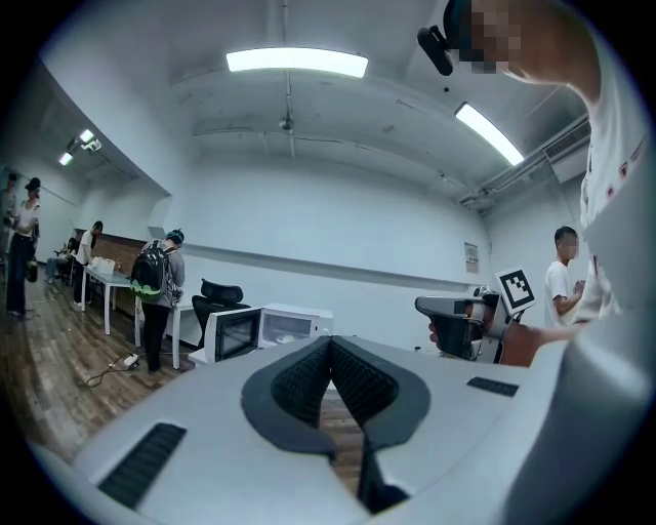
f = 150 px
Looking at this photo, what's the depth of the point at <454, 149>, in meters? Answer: approx. 1.601 meters
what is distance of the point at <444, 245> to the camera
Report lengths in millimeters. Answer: approx. 2170 millimeters
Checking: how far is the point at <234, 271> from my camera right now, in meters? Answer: approx. 1.880 meters
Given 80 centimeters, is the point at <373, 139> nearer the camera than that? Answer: no
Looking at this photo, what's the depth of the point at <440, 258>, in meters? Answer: approx. 2.114 meters
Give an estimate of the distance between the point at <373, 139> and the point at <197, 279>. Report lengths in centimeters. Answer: approx. 316.7 centimeters
